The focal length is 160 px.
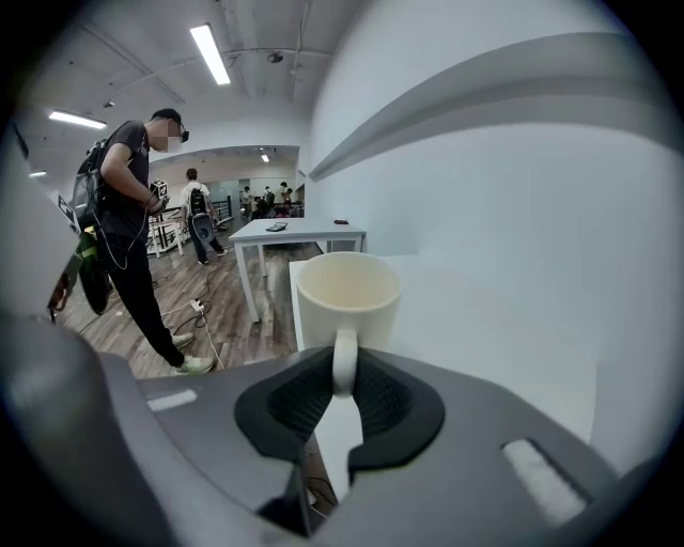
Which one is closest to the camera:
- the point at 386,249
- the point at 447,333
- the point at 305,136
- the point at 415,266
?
the point at 447,333

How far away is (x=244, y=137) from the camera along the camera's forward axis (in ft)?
7.924

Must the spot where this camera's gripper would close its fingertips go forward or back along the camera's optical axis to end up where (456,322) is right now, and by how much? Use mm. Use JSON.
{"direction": "forward", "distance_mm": 200}

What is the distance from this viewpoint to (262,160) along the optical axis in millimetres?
3620

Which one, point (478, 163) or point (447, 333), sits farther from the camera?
point (478, 163)

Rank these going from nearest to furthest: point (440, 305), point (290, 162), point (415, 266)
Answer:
point (440, 305)
point (415, 266)
point (290, 162)

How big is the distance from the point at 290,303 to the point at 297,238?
2.424ft

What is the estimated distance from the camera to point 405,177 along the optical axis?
2.453 feet

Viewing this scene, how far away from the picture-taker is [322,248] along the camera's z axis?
2851mm

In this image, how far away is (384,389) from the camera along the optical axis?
0.235ft

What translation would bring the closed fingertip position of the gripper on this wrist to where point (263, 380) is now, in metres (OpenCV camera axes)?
(-0.030, -0.003, -0.047)

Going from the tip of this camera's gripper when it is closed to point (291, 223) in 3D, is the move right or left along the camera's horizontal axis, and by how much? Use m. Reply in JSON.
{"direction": "left", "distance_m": 0.503}

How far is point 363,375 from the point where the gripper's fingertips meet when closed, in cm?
2.9

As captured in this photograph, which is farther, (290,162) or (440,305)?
(290,162)

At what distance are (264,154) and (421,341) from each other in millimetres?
5161

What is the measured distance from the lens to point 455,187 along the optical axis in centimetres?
49.7

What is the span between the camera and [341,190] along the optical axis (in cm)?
163.0

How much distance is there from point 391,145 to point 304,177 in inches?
117.51

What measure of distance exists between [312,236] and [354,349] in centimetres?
112.2

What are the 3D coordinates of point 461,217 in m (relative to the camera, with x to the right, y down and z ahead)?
(0.422, -0.188, 0.498)

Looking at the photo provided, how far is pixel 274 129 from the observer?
8.243 feet

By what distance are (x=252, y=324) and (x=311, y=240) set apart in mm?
891

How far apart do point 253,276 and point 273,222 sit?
3.112 feet

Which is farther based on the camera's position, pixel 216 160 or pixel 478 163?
pixel 216 160

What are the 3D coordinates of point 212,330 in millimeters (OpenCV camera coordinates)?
(-1164, 540, 1128)

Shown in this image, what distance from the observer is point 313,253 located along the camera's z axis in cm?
288.8

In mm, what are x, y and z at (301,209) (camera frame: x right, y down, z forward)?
(-1103, -1519, 3920)
